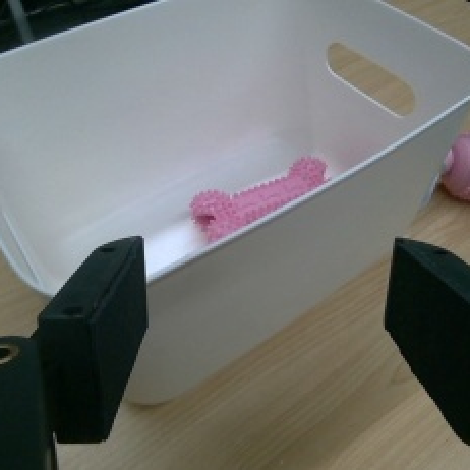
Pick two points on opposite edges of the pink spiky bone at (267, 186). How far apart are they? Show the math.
Actual size ~ 11.2 cm
Edges: (195, 223), (321, 160)
Size in the image = sqrt((321 - 195)**2 + (223 - 160)**2) = 141 px
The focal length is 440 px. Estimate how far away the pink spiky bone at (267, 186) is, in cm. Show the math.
Depth = focal length * actual size / size in the image = 440 * 11.2 / 141 = 35.0 cm
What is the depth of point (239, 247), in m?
0.175
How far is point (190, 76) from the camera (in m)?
0.330
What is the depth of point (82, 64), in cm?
27.5
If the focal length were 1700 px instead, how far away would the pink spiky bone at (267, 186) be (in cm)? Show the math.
Depth = focal length * actual size / size in the image = 1700 * 11.2 / 141 = 135.0 cm
